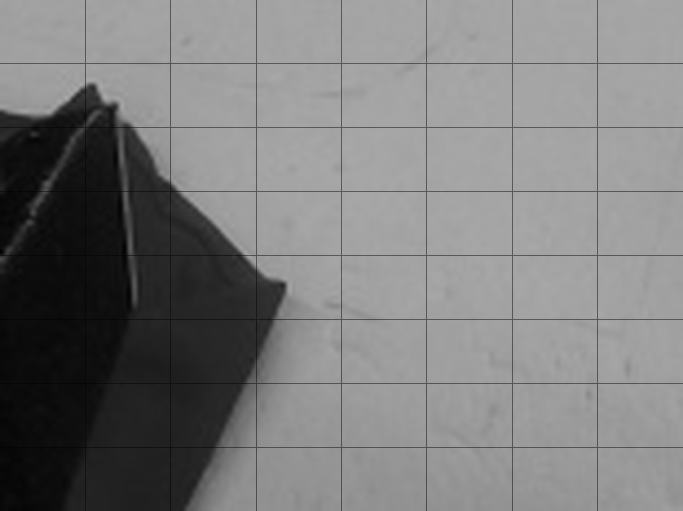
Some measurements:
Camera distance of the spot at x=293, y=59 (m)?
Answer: 0.278 meters
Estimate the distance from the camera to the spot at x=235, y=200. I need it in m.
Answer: 0.246 meters
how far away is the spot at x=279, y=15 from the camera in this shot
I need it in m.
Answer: 0.292 meters
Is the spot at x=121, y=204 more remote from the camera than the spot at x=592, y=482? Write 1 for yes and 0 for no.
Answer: 0
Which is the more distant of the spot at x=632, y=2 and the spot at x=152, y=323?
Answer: the spot at x=632, y=2
